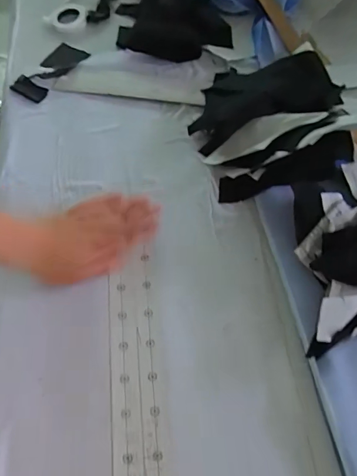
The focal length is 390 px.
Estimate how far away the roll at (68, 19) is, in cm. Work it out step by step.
Edge pixels: (43, 17), (86, 17)
True span ≈ 7.2 cm
Apparent span = 86 − 43 = 43 px
Distance = focal length × true span / apparent span = 390 × 7.2 / 43 = 65.3 cm
